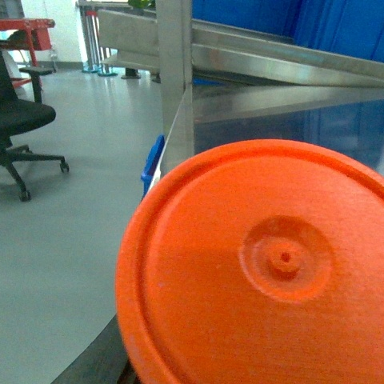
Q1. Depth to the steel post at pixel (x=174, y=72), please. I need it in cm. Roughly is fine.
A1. approx. 68cm

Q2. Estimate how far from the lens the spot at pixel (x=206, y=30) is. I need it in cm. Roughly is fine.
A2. approx. 69cm

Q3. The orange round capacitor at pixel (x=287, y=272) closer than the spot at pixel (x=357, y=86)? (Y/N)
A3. Y

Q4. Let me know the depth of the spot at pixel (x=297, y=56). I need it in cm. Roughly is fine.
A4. approx. 69cm

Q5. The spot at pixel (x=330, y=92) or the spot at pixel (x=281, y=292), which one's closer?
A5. the spot at pixel (x=281, y=292)

